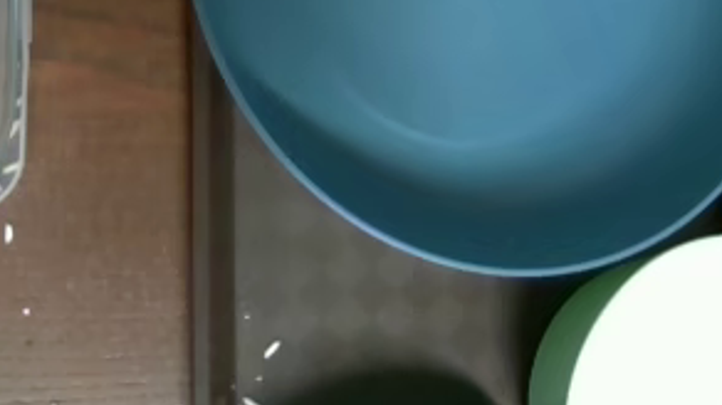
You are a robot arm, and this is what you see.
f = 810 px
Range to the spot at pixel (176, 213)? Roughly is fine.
259 millimetres
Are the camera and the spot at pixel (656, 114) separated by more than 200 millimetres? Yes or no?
yes
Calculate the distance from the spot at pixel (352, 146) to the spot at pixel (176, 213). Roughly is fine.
62 millimetres
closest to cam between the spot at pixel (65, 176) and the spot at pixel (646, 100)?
the spot at pixel (65, 176)
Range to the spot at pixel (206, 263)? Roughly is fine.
259 millimetres
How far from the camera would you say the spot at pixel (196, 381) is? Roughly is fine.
256 millimetres
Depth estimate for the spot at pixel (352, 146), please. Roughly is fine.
267 millimetres
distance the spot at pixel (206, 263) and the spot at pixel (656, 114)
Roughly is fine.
163 millimetres
